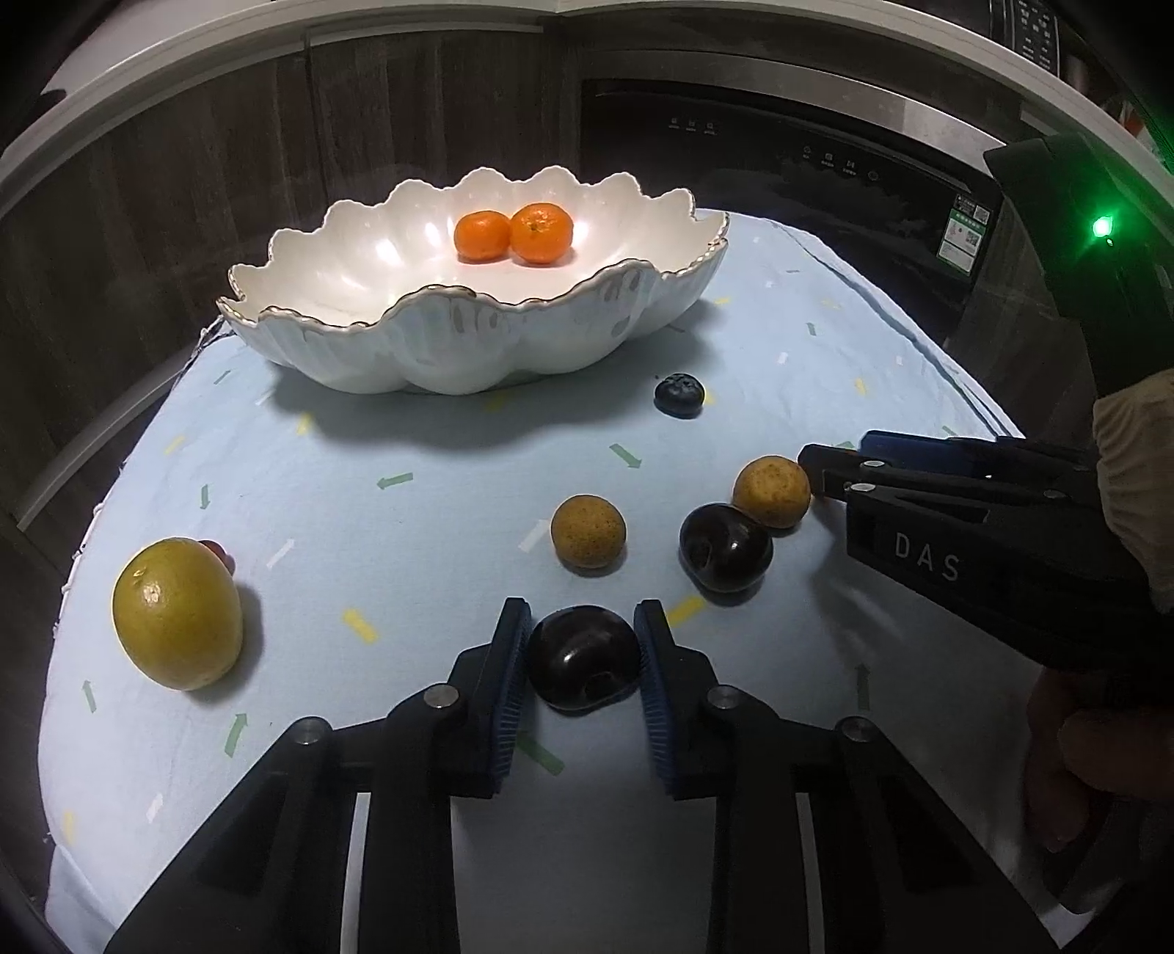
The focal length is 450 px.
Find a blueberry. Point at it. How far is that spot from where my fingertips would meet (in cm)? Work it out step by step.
Where the fingertips would meet: pixel (579, 616), depth ≈ 13.1 cm
Blueberry: pixel (679, 395), depth ≈ 18.7 cm
Forward = object depth - fingertip depth = 18.7 - 13.1 = 5.6 cm
Right of the fingertips ≈ 4.2 cm
Down from the fingertips ≈ -7.9 cm
Distance = √(forward² + right² + down²) = √(5.6² + 4.2² + (-7.9)²) = 10.6 cm
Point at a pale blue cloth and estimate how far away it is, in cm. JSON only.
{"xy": [254, 459], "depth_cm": 17.2}
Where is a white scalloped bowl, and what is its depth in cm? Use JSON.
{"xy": [368, 303], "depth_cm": 25.8}
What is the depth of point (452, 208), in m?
0.30
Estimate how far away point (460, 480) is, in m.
0.17
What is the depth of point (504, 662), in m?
0.09
